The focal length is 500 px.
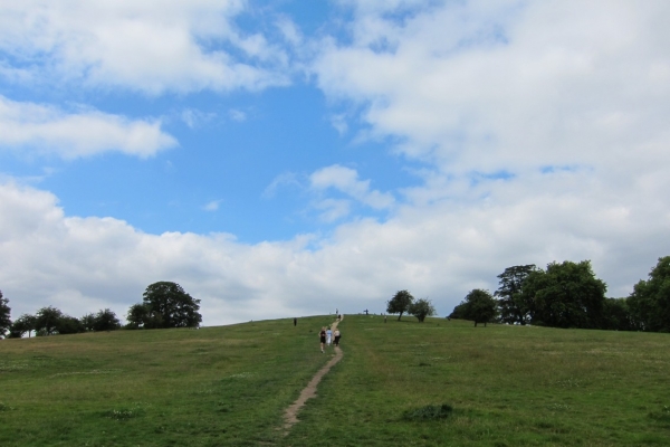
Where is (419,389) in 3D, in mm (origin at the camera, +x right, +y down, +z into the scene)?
(4212, 8284, 24812)

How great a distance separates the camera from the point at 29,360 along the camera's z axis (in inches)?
1722

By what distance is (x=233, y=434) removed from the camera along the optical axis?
50.9 feet

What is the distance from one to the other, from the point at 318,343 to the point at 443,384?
1299 inches

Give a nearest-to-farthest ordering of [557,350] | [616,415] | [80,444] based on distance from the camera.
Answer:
[80,444]
[616,415]
[557,350]

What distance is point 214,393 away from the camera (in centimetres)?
2402

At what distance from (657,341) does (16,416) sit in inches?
2080

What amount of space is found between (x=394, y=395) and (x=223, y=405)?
25.5 ft

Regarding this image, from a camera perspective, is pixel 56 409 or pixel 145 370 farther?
pixel 145 370

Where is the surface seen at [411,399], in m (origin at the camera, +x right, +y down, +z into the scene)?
(3.33, 7.66, 21.64)

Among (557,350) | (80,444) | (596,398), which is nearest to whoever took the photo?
(80,444)

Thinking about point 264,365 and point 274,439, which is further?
point 264,365

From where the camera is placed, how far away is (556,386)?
25000 millimetres

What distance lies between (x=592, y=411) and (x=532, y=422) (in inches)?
150

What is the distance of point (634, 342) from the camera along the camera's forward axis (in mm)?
47406

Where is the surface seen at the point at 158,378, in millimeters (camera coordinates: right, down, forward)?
(-11359, 9926, 31875)

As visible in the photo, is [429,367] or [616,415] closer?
[616,415]

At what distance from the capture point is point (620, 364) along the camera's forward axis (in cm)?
3106

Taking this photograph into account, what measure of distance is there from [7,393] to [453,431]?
75.6 feet

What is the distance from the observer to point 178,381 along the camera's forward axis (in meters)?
29.9

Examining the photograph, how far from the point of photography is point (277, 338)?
68875mm

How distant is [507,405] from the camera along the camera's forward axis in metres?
20.3

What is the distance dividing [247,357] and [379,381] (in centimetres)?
2115
